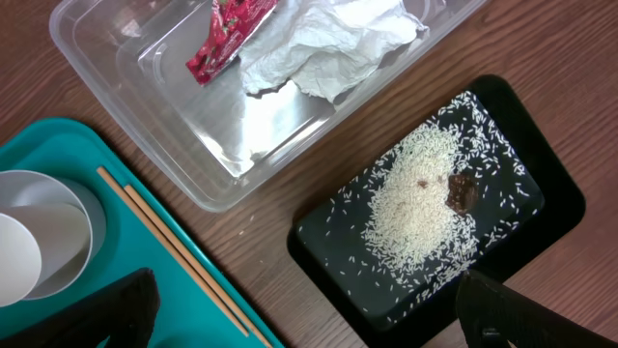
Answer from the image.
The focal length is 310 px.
Distance from the jaw tips to the teal tray located at (59,149) along the approach axis in millimetres?
around 226 millimeters

Forward gap along the gripper's pointing direction between gripper tips and the black tray located at (561,202) in millimetres?
around 230 millimeters

How far is the black tray located at (561,202) displaced sideways from the gripper fingers in millimetres?
right: 282 millimeters

Looking at the image, how far left or right of the fingertips is the teal tray located at (59,149) in millimetres?
left: 256 millimeters

